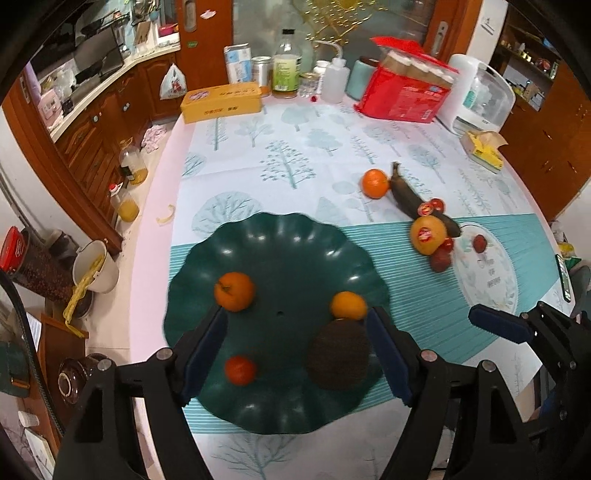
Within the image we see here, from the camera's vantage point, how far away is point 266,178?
0.34m

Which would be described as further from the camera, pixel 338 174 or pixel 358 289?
pixel 338 174

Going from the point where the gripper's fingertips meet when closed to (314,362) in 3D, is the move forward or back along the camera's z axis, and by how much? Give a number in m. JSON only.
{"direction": "forward", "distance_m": 0.040}

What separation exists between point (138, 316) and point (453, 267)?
1.450 ft

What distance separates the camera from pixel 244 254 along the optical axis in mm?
257

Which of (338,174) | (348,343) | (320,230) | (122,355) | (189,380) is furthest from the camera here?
(122,355)

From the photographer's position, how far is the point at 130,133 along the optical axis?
120.6 cm

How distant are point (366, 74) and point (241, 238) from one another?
557 mm

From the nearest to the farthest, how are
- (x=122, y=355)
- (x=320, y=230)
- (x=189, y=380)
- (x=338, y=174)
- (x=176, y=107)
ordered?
(x=189, y=380) < (x=320, y=230) < (x=338, y=174) < (x=122, y=355) < (x=176, y=107)

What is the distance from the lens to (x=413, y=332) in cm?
23.7

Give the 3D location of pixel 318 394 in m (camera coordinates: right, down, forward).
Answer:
(0.023, 0.139, 0.187)

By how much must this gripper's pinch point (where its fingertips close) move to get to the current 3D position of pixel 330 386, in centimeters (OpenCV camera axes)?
(3.0, 7.8, 3.4)

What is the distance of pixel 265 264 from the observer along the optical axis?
257 millimetres

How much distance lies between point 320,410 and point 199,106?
56.3 cm

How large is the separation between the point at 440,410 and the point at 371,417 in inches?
7.84

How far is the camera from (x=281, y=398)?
7.25 inches

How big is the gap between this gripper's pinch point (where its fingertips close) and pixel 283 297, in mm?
112

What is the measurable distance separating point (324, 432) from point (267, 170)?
1.194 ft

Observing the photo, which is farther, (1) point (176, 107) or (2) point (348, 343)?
(1) point (176, 107)

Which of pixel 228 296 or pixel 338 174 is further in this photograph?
pixel 338 174

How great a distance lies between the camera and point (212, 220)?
290 mm

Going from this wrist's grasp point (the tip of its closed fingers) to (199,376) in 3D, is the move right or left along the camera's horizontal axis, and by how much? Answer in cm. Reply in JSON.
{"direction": "left", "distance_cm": 3.7}

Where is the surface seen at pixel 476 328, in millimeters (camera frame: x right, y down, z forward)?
(269, 115, 241)

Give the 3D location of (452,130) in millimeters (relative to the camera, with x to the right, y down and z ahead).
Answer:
(514, -390, 530)

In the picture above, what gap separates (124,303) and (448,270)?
1.28m

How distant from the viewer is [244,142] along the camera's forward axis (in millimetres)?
380

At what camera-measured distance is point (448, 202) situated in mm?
358
